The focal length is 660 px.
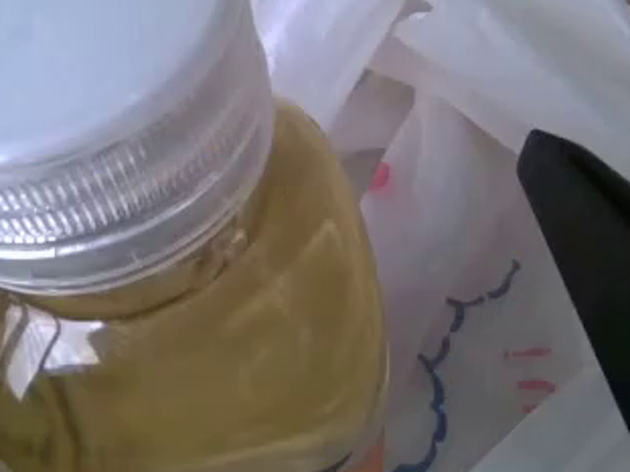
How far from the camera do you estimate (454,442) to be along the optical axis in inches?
7.82

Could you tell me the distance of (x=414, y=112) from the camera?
0.750 feet

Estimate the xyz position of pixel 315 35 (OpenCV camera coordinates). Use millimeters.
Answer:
(0, -66, 217)

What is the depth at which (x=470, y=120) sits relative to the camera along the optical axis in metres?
0.220

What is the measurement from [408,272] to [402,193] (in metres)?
0.027

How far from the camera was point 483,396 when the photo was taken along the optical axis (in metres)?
0.205

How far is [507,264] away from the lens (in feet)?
0.713

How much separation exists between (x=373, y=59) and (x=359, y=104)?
1.5cm

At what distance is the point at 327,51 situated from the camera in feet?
0.717

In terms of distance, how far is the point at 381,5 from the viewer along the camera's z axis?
21.1cm

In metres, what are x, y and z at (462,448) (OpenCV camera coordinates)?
(0.040, 0.059, 0.197)

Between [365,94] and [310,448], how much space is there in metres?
0.157

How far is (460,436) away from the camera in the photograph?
0.655 feet

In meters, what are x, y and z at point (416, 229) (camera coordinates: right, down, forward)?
(0.032, -0.002, 0.224)

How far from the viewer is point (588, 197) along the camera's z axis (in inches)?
4.24
